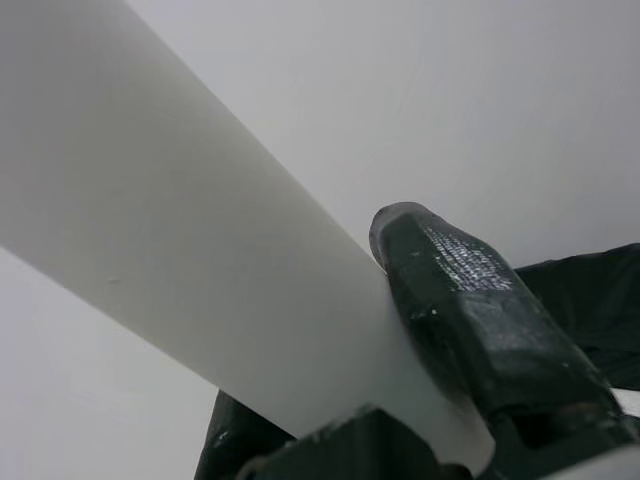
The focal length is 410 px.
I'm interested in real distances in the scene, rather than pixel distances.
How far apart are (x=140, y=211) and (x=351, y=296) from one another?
0.039m

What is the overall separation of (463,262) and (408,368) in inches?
0.77

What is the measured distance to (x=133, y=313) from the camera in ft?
0.223

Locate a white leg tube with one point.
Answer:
(181, 230)

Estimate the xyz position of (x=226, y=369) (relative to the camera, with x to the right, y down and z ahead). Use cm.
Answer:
(-1.4, 1.9, 6.0)

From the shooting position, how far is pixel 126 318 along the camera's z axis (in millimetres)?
68

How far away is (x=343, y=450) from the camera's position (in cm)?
5.5

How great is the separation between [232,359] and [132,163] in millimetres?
37

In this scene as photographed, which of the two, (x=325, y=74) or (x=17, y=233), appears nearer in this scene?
(x=17, y=233)

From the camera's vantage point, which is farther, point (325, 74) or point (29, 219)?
point (325, 74)

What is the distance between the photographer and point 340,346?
0.203ft

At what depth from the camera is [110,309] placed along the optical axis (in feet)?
0.228

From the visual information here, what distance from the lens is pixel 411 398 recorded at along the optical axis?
2.59 inches

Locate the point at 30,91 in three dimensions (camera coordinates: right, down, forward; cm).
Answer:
(-4.6, -2.3, 6.4)

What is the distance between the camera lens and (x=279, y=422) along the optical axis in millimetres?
63

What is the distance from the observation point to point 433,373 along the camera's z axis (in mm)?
66

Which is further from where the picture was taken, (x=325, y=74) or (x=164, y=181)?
(x=325, y=74)

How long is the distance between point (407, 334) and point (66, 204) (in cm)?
6.0
